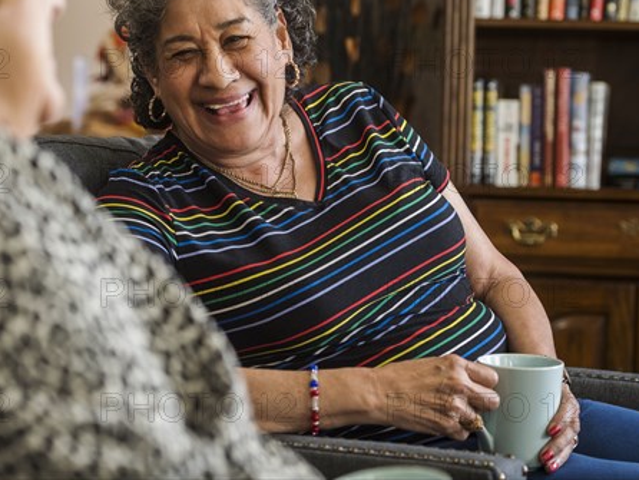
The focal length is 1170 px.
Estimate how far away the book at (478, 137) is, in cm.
293.6
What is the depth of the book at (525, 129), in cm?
294.3
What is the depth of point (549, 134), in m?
2.936
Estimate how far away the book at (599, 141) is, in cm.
293.8
